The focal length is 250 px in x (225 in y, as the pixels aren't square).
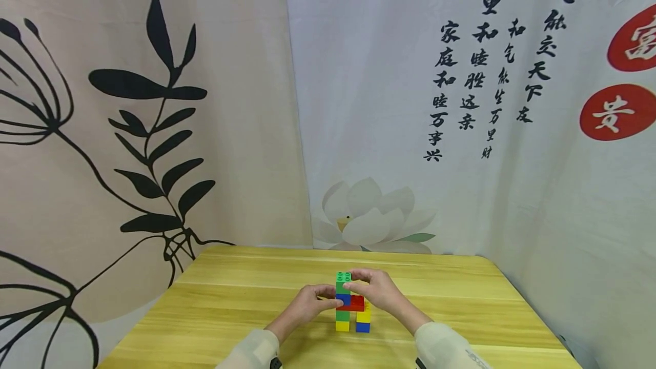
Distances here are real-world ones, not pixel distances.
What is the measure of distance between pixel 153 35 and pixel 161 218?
484mm

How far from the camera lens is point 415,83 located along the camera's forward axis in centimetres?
60.8

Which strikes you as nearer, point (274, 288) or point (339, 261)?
point (274, 288)

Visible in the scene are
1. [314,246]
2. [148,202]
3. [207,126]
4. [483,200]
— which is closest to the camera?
[148,202]

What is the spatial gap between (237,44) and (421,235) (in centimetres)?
79.6

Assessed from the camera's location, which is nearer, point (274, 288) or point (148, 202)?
point (148, 202)

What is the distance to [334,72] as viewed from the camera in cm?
59.9

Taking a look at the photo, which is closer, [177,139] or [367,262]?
[177,139]

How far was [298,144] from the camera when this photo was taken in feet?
2.186

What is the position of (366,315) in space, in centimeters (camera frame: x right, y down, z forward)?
(7.6, 32.6, 55.5)

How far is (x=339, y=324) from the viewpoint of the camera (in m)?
0.569

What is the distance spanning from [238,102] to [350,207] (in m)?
0.460

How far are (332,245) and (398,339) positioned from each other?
37.1 cm

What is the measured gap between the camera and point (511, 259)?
72.6cm

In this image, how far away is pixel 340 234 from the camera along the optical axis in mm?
830

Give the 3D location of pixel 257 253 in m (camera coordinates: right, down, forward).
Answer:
(-0.254, 0.257, 0.834)

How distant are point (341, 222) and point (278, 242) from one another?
24.1cm

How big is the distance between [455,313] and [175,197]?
83.3 centimetres

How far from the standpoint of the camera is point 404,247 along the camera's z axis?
854mm

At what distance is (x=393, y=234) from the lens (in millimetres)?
827

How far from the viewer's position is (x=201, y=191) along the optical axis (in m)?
0.759

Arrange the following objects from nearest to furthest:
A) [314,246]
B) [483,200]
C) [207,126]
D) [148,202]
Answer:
[148,202], [207,126], [483,200], [314,246]

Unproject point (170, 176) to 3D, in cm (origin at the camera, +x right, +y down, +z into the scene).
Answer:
(-45.2, -2.5, 68.4)
